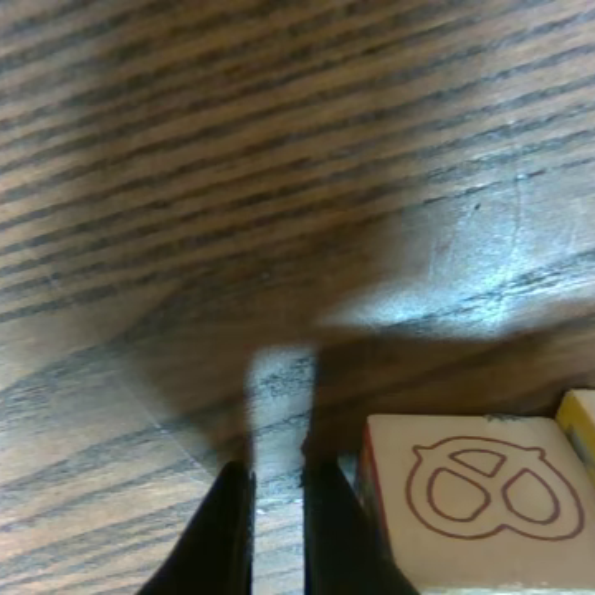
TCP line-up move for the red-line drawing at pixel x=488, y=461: 3.3cm to the right / 1.6cm up
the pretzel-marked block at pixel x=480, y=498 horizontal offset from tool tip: 3.0cm to the right
